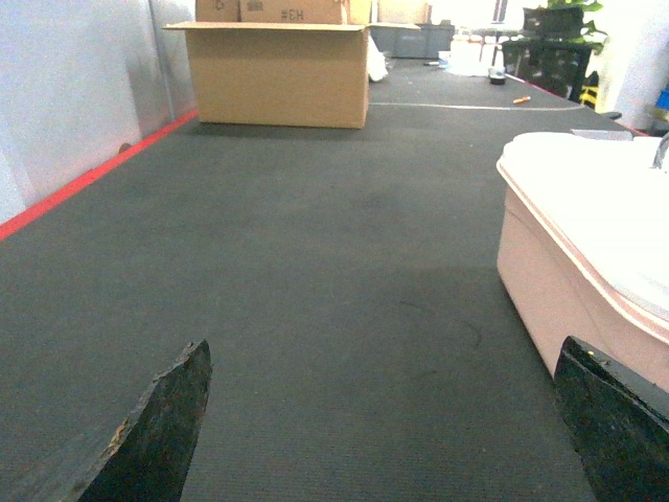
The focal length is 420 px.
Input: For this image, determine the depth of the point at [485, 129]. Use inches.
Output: 46.0 inches or so.
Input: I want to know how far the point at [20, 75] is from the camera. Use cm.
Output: About 69.1 centimetres.
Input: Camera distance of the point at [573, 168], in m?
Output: Roughly 0.369 metres.
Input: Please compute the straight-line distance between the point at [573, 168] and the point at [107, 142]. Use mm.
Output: Roughly 923 millimetres.
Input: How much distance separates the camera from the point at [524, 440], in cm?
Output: The depth is 32.2 centimetres.
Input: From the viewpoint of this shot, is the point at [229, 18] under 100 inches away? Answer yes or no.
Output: yes
